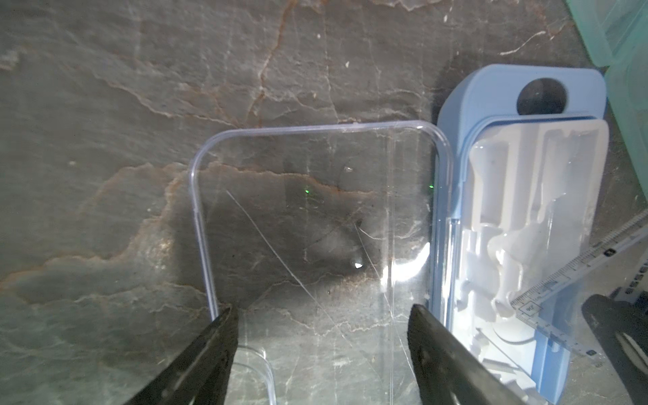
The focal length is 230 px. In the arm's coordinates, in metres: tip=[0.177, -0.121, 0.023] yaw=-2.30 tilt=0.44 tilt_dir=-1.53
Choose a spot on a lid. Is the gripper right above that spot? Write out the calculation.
Lid: pixel (320, 206)
Spot straight below the gripper: (314, 303)
Gap right in the image ≈ 0.003 m
Gap up in the image ≈ 0.044 m
Image right, in the arm's axes = (cos(yaw), sin(yaw)) = (cos(-2.30), sin(-2.30)) = (-0.666, -0.746)
Image up, in the arm's axes = (-sin(yaw), cos(yaw)) = (0.746, -0.666)
Move = gap right * image right + gap up * image up = 0.003 * (-0.666, -0.746) + 0.044 * (0.746, -0.666) = (0.031, -0.032) m
New position = tip + move = (0.177, -0.121) + (0.031, -0.032) = (0.208, -0.153) m
Length of the move = sqrt(0.031^2 + (-0.032)^2) = 0.045 m
Lined up (within 0.02 m)? 0.045 >= 0.02, so no
